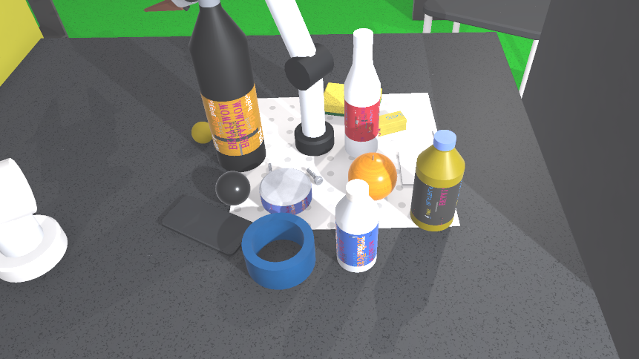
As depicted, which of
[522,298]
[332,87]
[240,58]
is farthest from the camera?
[332,87]

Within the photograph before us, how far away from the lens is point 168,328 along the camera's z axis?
2.244 feet

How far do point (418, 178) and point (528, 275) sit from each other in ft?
0.685

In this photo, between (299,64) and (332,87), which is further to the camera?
(332,87)

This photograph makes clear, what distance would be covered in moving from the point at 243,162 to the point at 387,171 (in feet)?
0.841

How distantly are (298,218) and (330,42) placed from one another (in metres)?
0.581

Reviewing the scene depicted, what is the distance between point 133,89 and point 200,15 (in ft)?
1.454

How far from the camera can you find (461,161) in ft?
2.321

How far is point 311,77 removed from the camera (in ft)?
2.566

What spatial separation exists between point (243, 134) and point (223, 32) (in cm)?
17.9

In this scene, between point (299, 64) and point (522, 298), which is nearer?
point (522, 298)

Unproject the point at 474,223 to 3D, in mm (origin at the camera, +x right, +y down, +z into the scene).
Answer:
(243, 69, 786)

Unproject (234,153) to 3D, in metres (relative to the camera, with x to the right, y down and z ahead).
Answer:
(-0.145, -0.045, 0.856)

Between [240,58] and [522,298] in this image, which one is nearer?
[522,298]

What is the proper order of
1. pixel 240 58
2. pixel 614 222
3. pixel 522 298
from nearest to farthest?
pixel 522 298 → pixel 240 58 → pixel 614 222

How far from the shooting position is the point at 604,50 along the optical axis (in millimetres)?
887

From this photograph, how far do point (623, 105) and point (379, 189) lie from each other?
0.430 m

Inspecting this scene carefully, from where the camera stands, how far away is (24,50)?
1200 mm

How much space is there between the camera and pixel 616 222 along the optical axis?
84.3cm

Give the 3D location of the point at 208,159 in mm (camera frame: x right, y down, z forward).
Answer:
(-204, -37, 919)

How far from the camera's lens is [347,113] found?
0.843 m

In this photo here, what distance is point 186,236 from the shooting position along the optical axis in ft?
2.585

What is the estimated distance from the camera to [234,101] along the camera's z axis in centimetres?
78.2
